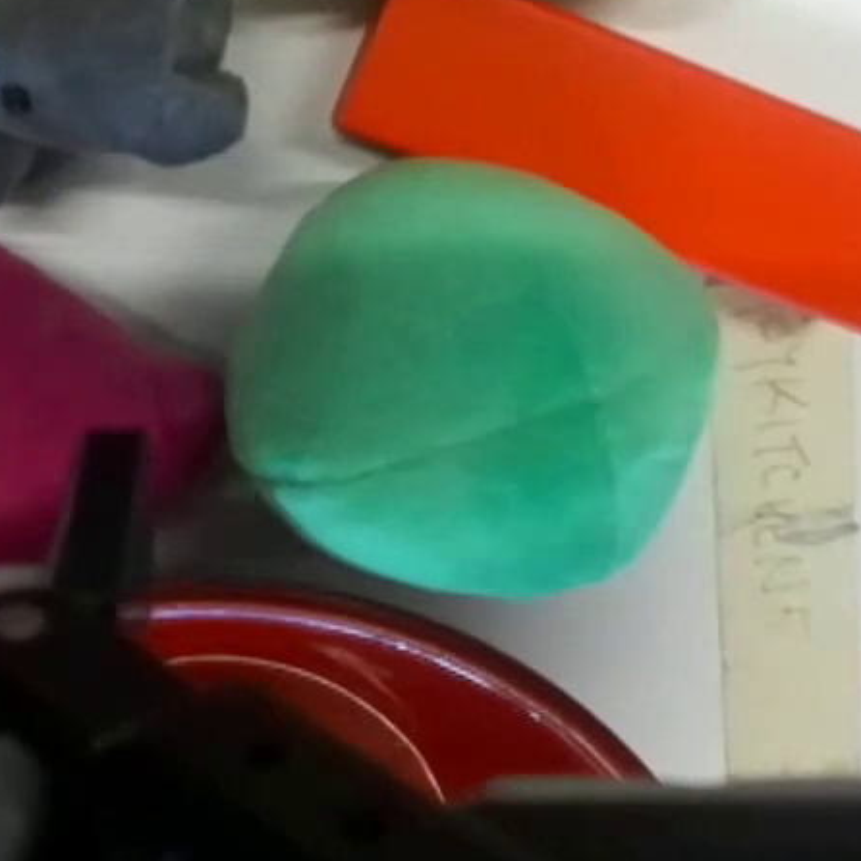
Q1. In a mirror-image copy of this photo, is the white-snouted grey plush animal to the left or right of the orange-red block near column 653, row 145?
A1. right

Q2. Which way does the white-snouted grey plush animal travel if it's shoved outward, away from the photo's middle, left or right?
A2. left

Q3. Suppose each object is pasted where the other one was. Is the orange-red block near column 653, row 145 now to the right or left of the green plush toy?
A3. left

